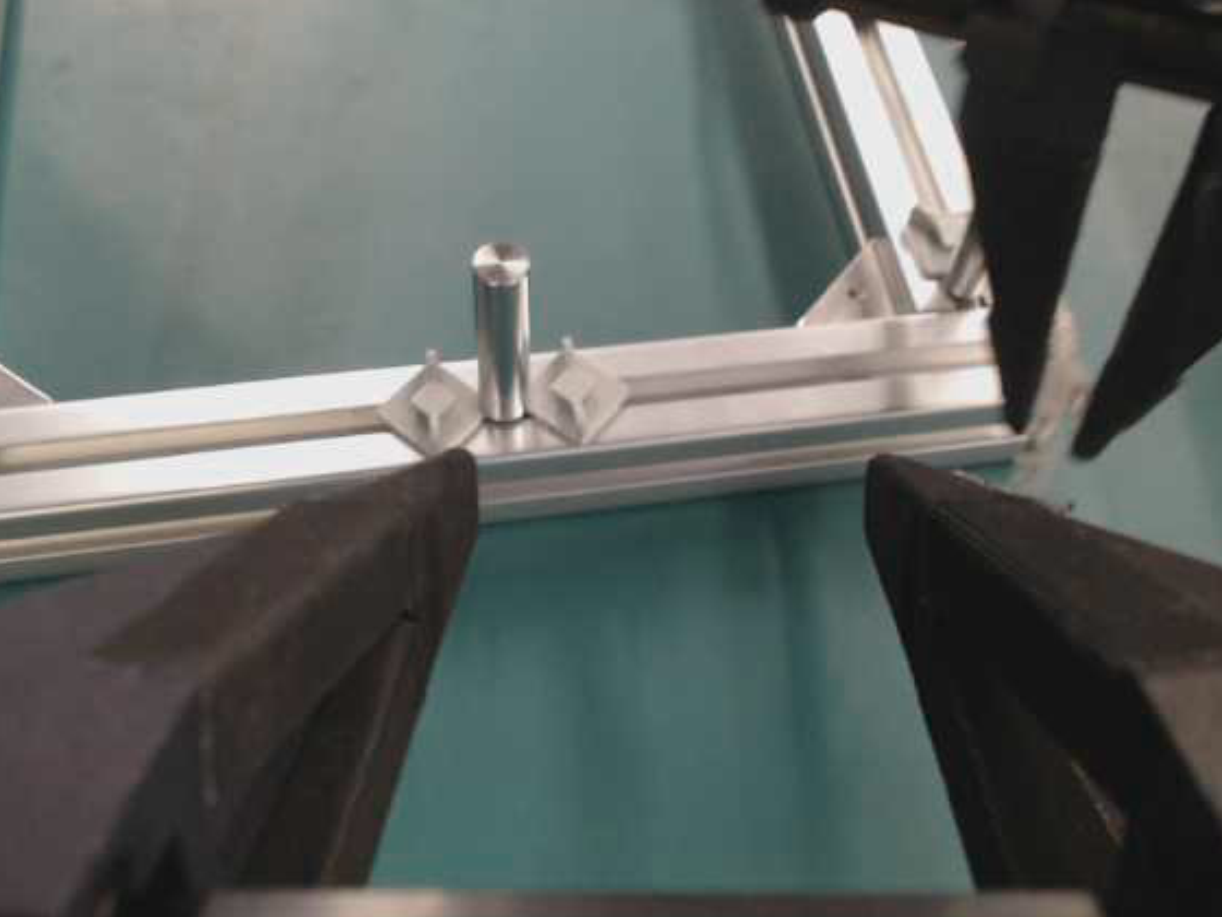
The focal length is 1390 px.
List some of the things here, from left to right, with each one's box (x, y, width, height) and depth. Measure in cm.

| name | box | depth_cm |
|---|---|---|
| silver metal peg | [471, 242, 59, 182] | 28.7 |
| silver metal peg | [943, 218, 43, 88] | 35.3 |

